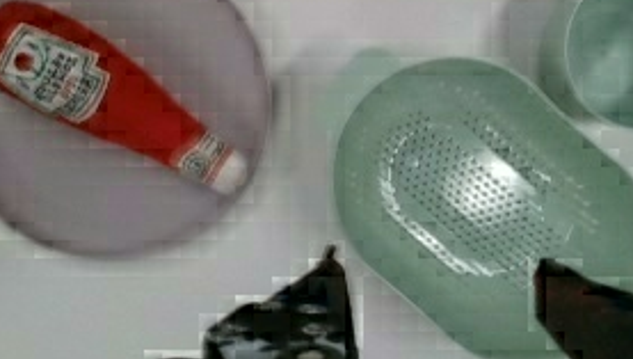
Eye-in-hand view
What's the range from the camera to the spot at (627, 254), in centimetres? ~51.9 centimetres
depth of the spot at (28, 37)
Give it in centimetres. ~49.3 centimetres
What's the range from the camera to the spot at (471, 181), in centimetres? ~55.2 centimetres
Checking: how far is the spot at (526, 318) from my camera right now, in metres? ~0.542 metres
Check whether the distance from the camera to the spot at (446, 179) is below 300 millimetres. no
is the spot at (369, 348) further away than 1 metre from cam no
